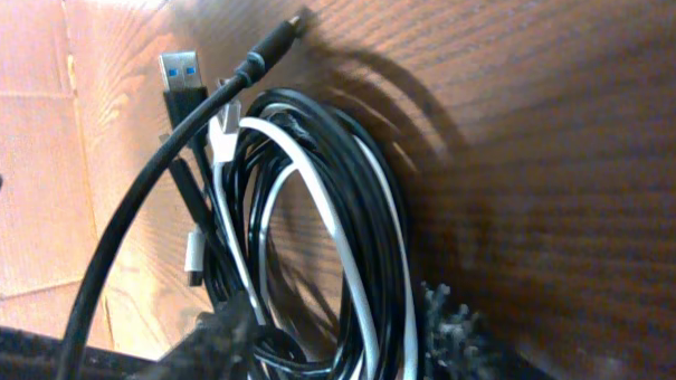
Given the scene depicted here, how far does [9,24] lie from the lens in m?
0.681

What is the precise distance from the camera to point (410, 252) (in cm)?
9.9

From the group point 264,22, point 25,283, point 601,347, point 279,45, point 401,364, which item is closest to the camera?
point 601,347

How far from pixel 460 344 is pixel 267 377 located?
90 mm

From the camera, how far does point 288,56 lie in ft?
0.437

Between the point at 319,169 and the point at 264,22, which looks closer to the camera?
the point at 319,169

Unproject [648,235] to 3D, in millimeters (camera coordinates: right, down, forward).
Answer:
(51, 7, 59)

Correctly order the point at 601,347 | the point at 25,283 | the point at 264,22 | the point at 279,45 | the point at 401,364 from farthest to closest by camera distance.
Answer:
the point at 25,283
the point at 264,22
the point at 279,45
the point at 401,364
the point at 601,347

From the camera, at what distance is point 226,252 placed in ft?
0.481

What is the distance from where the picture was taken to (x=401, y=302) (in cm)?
8.4

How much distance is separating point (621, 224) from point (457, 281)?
0.036m

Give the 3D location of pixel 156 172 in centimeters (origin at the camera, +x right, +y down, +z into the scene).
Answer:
(-4.9, -0.5, 9.6)

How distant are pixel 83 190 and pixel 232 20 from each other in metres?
0.773

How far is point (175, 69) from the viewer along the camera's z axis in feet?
0.407

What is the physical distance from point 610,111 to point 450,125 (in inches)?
1.22

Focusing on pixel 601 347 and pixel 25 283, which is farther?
pixel 25 283

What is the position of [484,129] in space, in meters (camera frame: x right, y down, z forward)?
(0.032, -0.013, 0.079)

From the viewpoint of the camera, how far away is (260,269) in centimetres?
15.2

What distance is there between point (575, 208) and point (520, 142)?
0.016 meters

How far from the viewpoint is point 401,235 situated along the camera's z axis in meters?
0.088

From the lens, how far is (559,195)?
0.069m

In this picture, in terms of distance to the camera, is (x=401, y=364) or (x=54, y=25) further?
(x=54, y=25)

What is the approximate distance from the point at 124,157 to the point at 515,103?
42.9cm
